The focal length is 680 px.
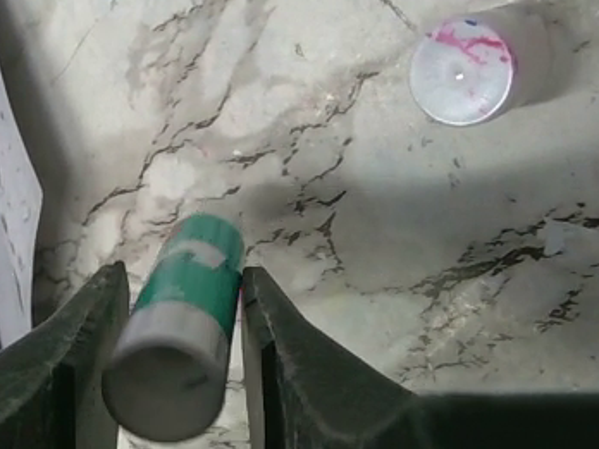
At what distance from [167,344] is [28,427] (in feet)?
0.12

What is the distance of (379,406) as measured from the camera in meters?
0.08

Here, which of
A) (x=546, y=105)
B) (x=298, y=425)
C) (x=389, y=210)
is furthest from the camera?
(x=389, y=210)

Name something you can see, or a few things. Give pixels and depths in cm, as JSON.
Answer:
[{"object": "small round white cap", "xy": [463, 71], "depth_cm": 12.2}]

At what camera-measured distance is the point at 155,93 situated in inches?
7.58

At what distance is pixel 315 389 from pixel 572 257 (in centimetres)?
8.0

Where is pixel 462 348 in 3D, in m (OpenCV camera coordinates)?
(0.037, 0.028, 0.162)

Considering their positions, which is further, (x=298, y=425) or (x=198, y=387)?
(x=198, y=387)

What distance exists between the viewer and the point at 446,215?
15.5 cm

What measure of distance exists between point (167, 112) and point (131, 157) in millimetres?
23

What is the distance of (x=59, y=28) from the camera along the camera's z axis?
0.21 m

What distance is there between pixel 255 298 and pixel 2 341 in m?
0.20

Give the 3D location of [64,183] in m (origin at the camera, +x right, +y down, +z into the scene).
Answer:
(-0.083, -0.014, 0.229)

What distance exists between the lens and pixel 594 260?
14.1 cm

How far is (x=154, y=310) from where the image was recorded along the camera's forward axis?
0.12 metres

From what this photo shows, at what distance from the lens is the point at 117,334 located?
13.5 cm

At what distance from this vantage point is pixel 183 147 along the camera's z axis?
192mm

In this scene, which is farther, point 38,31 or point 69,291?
point 69,291
